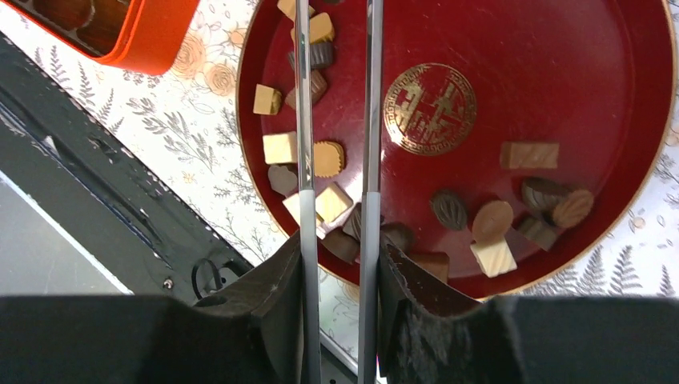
1. Which sits further from the lens, the spot at pixel <86, 43> or the spot at pixel <462, 297>?
The spot at pixel <86, 43>.
2. Camera distance of the chocolate at <280, 148>? Roughly is fine.
About 283 mm.
3. I want the one farther from the camera, the spot at pixel <330, 209> or the spot at pixel <99, 283>.
The spot at pixel <99, 283>.
